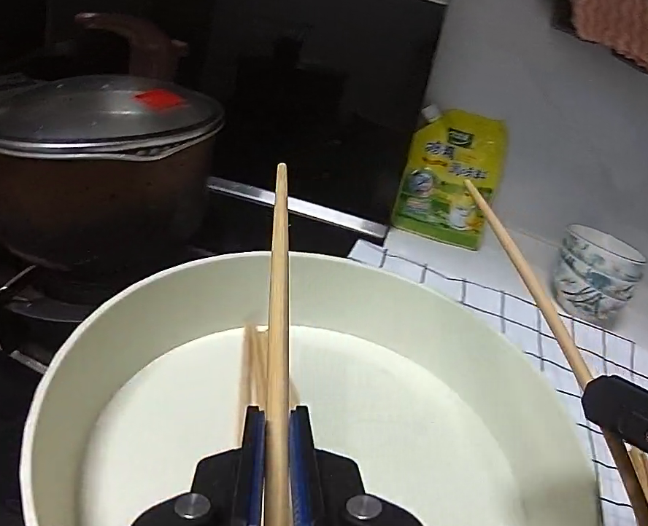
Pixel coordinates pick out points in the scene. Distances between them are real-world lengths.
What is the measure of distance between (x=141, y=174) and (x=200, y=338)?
11.7 centimetres

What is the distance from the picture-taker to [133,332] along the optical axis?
0.243 meters

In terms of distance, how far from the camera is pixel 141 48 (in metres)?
0.313

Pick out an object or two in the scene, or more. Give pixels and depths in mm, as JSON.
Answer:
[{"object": "bowl", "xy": [72, 402], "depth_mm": 188}]

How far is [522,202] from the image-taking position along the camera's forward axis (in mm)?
576

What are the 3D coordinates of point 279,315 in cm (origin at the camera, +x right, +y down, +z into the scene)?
(-1.5, 1.8, 15.2)

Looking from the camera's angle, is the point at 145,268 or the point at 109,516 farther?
the point at 145,268

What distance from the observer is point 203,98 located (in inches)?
12.88

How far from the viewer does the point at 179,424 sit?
0.760ft

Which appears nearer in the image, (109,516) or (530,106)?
(109,516)

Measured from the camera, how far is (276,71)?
0.501 m

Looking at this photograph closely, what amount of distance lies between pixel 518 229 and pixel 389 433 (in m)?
0.435

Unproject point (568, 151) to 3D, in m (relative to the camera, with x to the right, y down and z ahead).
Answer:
(0.332, -0.156, 0.530)

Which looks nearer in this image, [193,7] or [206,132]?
[206,132]

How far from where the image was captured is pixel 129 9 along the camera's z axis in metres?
0.490

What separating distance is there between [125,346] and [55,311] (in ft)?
0.236

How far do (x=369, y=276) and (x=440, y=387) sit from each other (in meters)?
0.096

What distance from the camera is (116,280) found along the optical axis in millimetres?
285
